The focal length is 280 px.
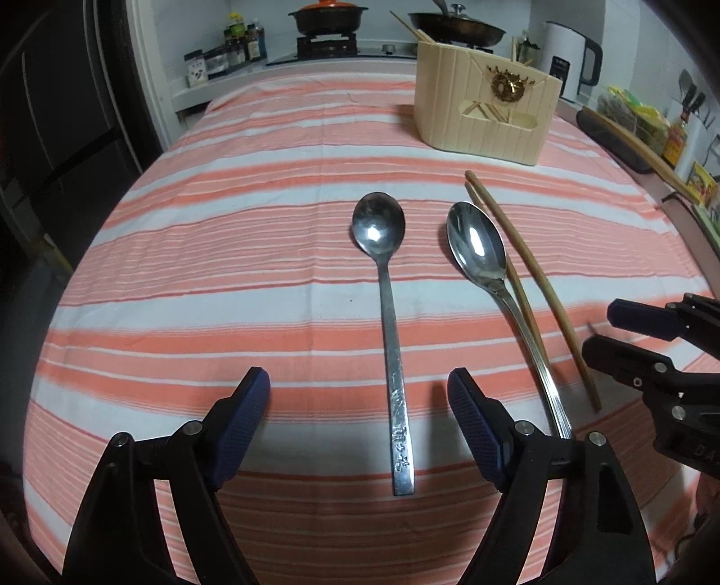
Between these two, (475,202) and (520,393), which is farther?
(475,202)

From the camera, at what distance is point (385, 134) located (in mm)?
292

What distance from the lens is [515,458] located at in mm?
61

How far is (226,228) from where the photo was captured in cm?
19.8

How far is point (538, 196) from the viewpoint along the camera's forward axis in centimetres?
22.5

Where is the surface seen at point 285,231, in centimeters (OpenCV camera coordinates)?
(-5.2, -4.8, 19.3)

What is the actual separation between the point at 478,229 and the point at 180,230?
0.237 metres

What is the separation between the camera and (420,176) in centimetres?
23.5

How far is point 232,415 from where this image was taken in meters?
0.077

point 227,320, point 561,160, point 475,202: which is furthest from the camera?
point 561,160

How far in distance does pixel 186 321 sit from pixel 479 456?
0.170m

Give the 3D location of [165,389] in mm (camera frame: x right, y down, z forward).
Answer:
(-109, 52, 125)

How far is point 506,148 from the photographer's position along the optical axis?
10.08 inches

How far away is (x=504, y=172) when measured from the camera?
0.250 meters

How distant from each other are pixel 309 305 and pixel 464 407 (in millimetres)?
99

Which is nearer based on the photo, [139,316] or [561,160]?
[139,316]

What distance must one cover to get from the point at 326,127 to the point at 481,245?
26.6 cm

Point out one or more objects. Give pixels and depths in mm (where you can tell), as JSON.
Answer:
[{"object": "small spoon", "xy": [388, 315], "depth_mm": 152}, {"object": "large spoon", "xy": [476, 243], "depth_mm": 162}, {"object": "chopsticks", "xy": [542, 282], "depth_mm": 161}, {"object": "wooden board", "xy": [630, 139]}, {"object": "stove", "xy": [327, 49]}, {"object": "striped tablecloth", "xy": [224, 251], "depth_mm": 184}]
